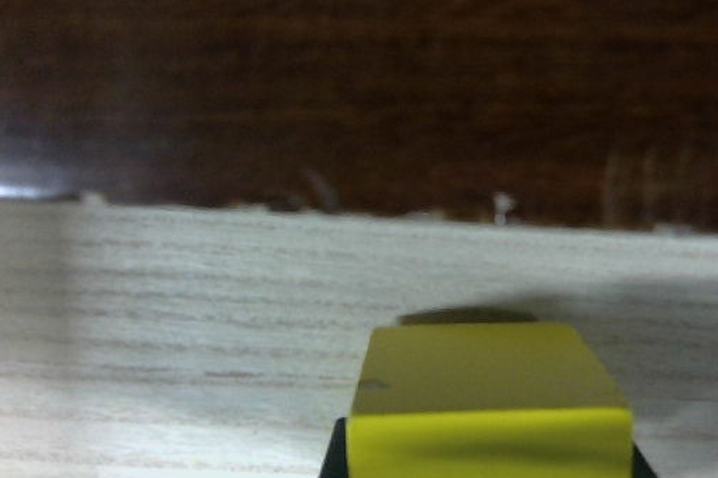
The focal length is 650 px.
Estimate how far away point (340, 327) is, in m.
0.17
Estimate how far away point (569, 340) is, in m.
0.15
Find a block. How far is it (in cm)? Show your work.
Pixel: (491, 432)
Edge pixels: (347, 437), (631, 437)
Size in pixels = 631 - 347 = 284 px
Actual size ≈ 5.0 cm
Distance from the camera = focal length · actual size / size in pixels = 650 · 5.0 / 284 = 11.4 cm
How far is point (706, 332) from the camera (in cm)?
16.8
